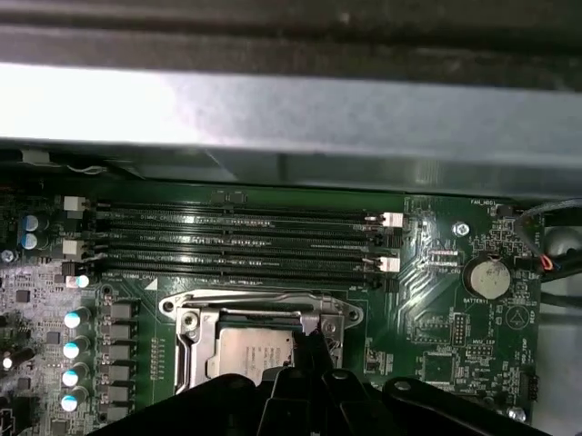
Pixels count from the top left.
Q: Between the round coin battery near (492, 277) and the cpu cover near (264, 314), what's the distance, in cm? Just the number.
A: 11.4
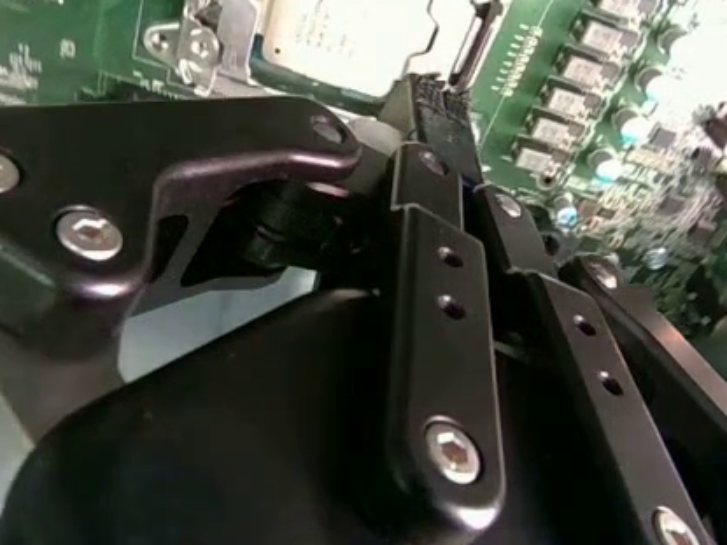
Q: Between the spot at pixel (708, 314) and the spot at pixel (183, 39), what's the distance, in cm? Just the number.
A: 18.9
